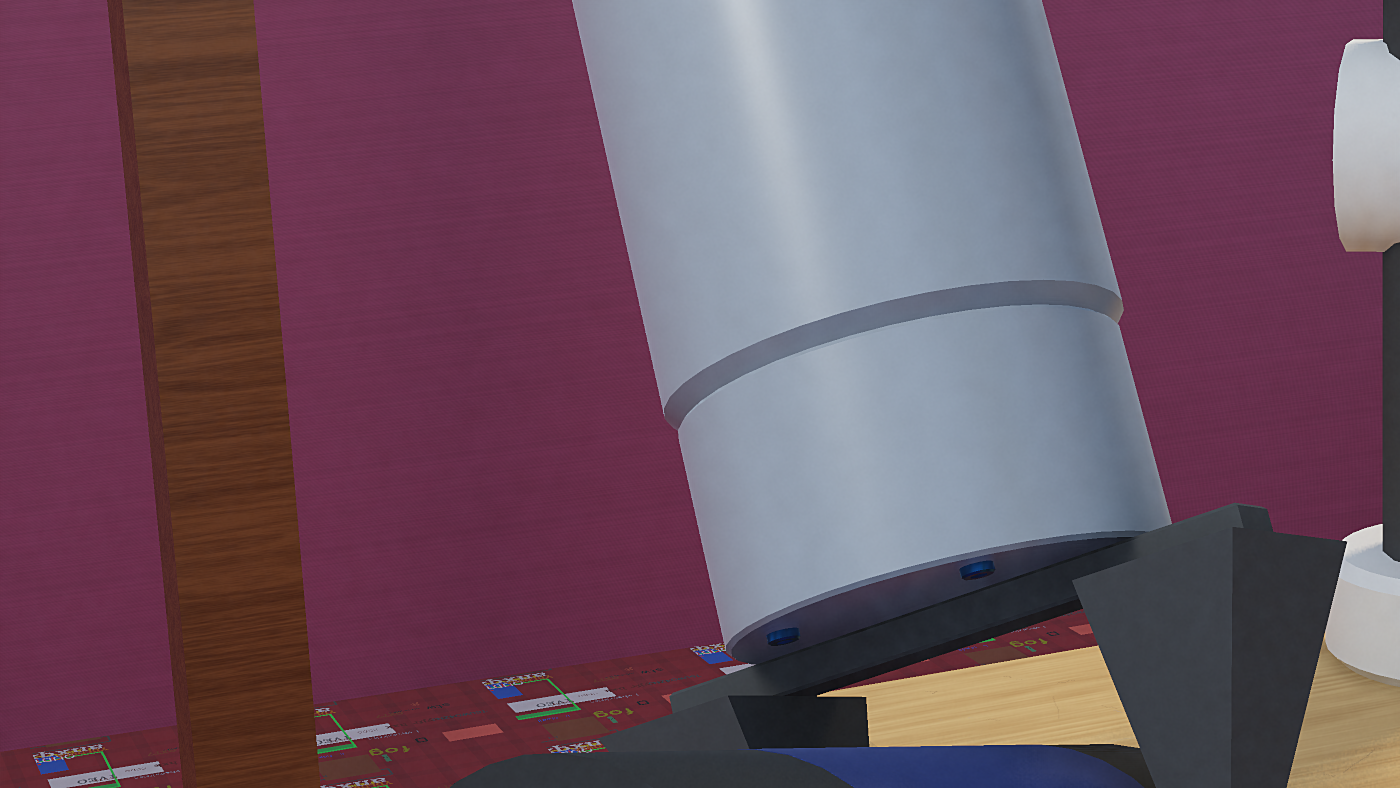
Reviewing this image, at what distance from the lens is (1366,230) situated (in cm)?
88.5

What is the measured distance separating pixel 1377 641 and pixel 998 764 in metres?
0.534

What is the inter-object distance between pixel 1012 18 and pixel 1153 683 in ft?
0.340

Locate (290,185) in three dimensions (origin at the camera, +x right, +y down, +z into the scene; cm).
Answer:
(-46.1, -23.5, 325.6)

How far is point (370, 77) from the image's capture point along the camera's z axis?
3.261 m

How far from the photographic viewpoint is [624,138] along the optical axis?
0.441 metres

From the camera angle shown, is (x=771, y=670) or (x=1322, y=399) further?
(x=1322, y=399)

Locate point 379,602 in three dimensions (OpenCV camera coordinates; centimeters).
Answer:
(-37.5, 24.4, 338.4)

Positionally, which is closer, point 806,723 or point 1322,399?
point 806,723

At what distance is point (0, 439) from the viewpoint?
3208 millimetres

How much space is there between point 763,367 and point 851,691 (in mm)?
516

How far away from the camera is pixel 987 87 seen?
16.71 inches

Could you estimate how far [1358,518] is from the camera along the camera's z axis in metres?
3.787

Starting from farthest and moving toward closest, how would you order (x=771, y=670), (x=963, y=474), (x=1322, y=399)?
(x=1322, y=399) > (x=771, y=670) > (x=963, y=474)

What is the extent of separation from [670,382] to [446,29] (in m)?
2.887

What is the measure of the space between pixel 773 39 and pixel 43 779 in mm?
2890

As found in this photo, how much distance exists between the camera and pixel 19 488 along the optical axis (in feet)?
10.580

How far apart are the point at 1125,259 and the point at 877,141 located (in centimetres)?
323.2

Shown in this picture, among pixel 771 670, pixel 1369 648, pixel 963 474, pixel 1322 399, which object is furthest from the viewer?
pixel 1322 399

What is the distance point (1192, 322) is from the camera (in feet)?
11.986

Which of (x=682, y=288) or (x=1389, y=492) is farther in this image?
(x=1389, y=492)

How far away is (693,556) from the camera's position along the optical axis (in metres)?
3.499

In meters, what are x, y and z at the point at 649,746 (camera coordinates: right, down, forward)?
(-0.008, 0.054, 0.442)
